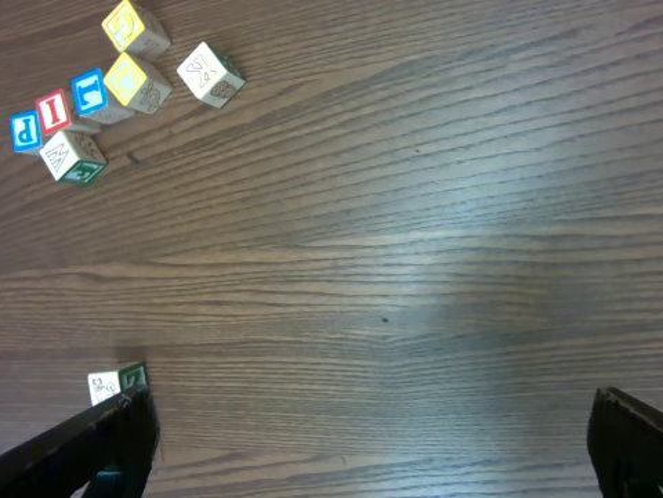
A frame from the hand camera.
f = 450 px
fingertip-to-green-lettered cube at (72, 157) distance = 367 mm.
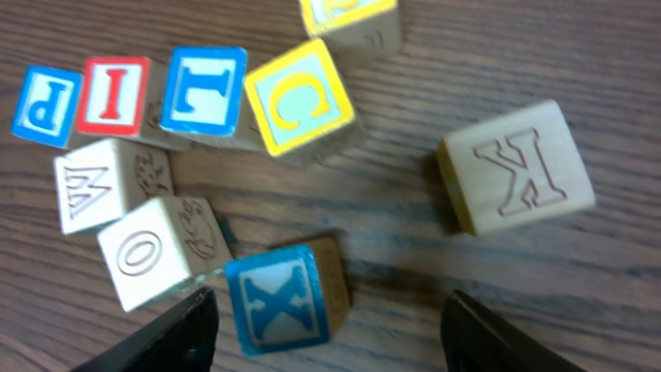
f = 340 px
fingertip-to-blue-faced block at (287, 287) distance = 13 mm.
